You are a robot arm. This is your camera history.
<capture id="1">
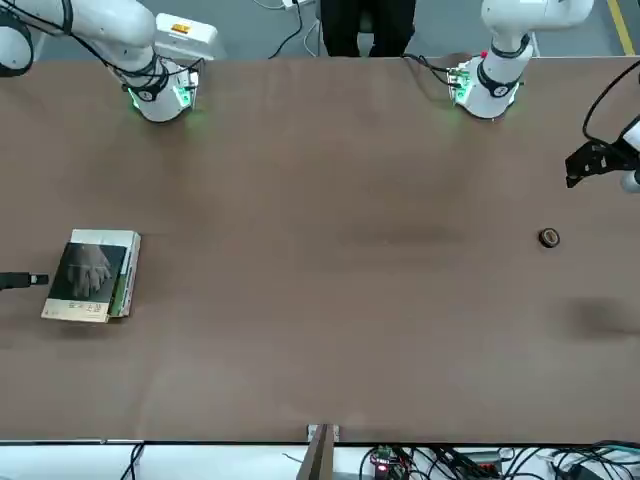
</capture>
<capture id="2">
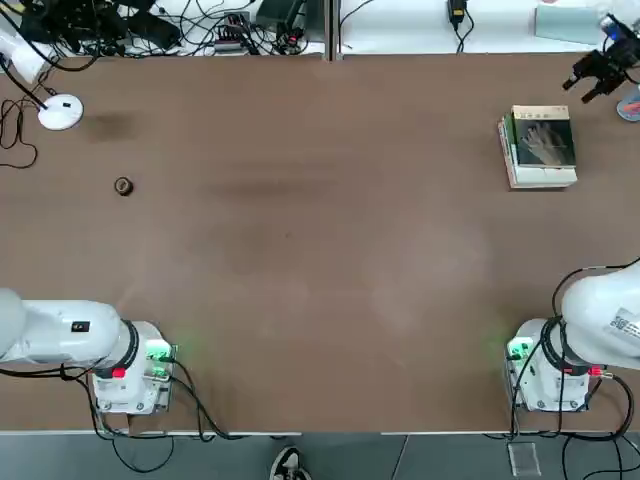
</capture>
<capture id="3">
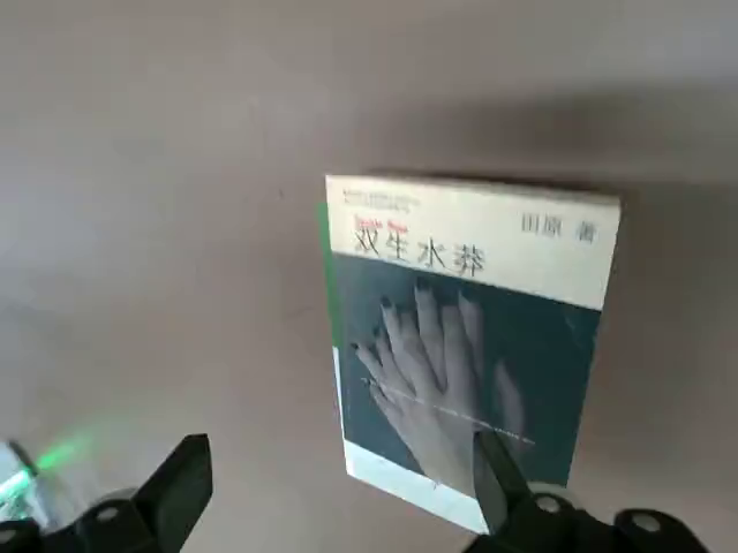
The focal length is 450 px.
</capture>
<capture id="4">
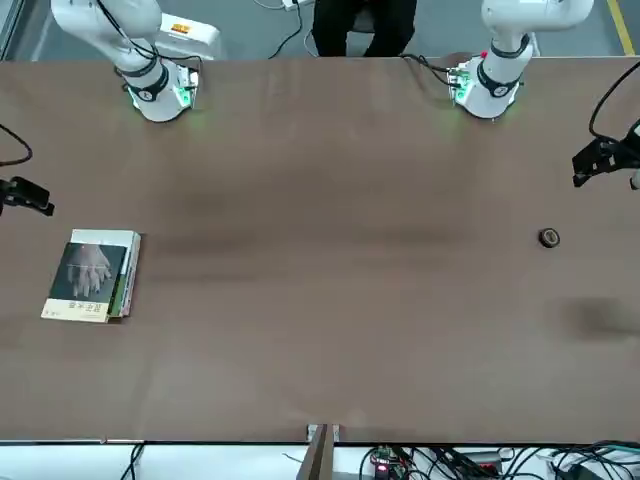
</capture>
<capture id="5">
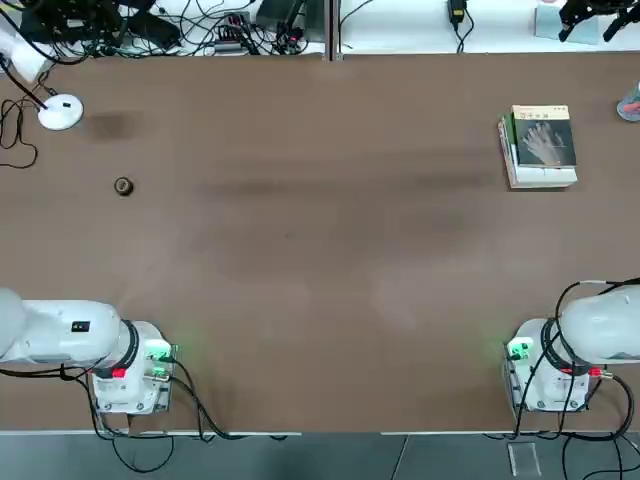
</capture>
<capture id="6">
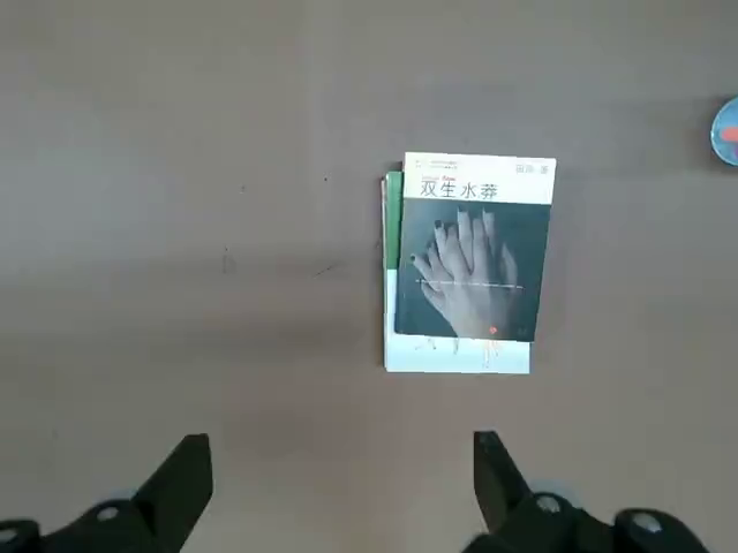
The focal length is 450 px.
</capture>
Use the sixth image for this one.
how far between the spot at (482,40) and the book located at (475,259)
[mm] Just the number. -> 261
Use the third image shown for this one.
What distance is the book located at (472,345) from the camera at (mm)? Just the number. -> 263
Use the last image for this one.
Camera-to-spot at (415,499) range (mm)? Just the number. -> 615
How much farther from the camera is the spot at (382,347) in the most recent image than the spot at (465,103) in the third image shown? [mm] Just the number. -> 311
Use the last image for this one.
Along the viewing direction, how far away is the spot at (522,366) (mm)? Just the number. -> 544
